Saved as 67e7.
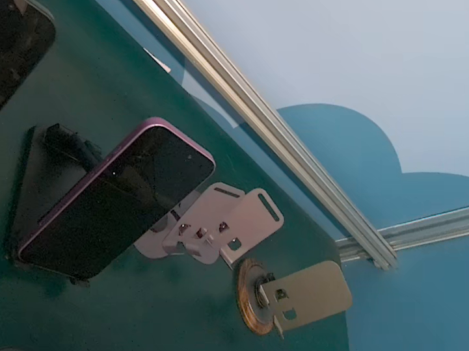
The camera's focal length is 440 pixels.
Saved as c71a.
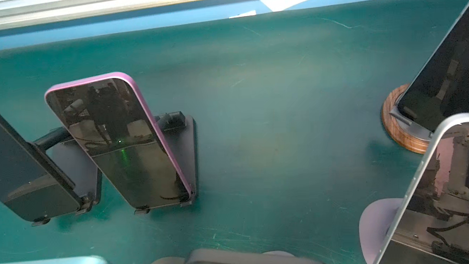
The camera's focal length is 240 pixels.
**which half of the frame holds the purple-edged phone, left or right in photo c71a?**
left

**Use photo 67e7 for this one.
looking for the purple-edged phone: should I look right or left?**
left

